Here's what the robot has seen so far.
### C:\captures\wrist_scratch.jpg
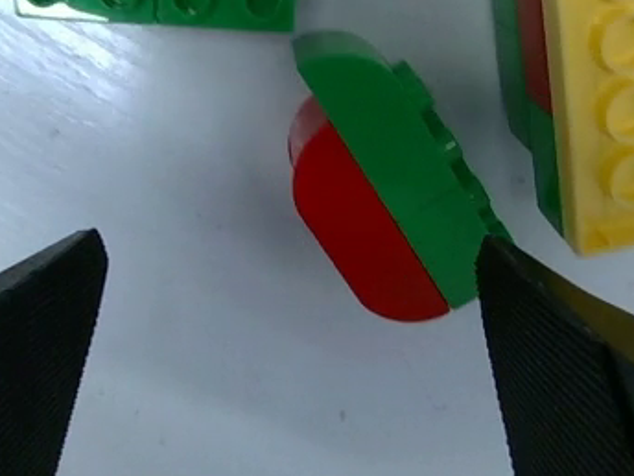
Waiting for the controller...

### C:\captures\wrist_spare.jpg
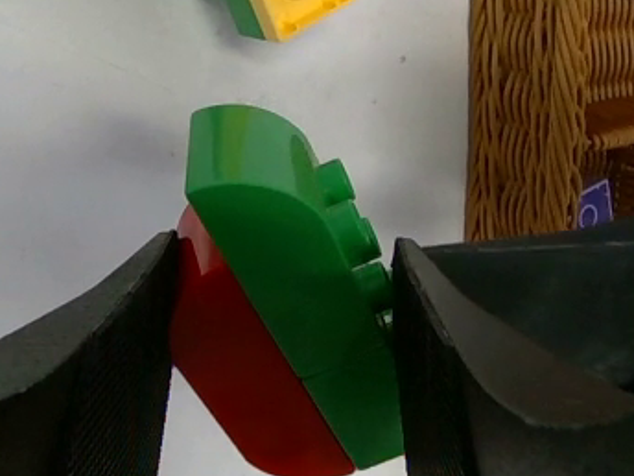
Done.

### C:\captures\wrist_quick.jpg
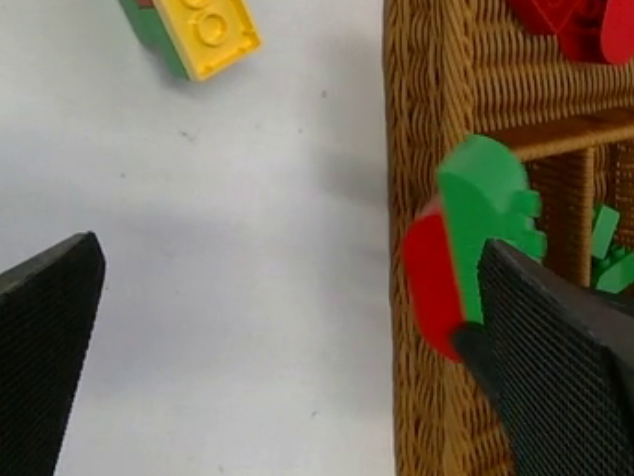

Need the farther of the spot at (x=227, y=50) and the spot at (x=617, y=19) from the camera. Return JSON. {"answer": "spot at (x=617, y=19)"}
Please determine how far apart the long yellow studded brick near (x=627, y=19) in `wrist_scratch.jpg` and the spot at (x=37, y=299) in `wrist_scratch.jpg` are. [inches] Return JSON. {"answer_in": 5.0}
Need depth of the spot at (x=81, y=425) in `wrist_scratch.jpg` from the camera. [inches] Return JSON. {"answer_in": 9.6}
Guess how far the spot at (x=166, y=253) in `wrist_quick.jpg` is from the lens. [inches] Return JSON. {"answer_in": 13.5}
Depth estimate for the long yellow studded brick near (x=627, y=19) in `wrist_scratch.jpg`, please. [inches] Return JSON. {"answer_in": 5.8}
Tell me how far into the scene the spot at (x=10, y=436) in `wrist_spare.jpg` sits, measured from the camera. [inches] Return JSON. {"answer_in": 2.6}
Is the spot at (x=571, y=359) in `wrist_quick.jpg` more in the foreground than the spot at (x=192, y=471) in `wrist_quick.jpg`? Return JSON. {"answer": true}
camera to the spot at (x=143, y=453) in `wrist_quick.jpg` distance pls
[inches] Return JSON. {"answer_in": 14.4}
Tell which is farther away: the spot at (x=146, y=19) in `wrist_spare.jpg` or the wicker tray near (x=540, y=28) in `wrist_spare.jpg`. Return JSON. {"answer": "wicker tray near (x=540, y=28) in `wrist_spare.jpg`"}
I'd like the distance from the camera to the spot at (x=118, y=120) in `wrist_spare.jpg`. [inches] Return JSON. {"answer_in": 9.8}
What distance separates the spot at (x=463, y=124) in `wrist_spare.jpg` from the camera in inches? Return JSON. {"answer_in": 13.3}
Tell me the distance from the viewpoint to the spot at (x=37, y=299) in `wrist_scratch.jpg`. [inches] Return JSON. {"answer_in": 4.7}
